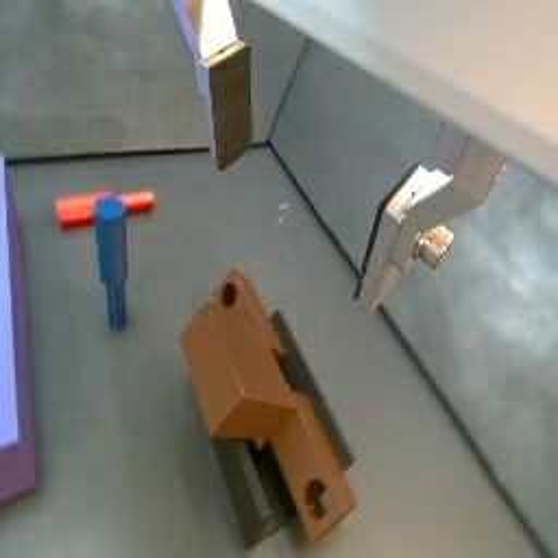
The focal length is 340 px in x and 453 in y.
point [325, 443]-to-point [20, 79] depth gap = 13.0 centimeters.
measured depth of point [323, 105] = 53.6 centimeters.
point [310, 314] depth (from camera) = 38.3 centimeters.
real distance point [310, 314] to point [430, 399] = 14.2 centimeters.
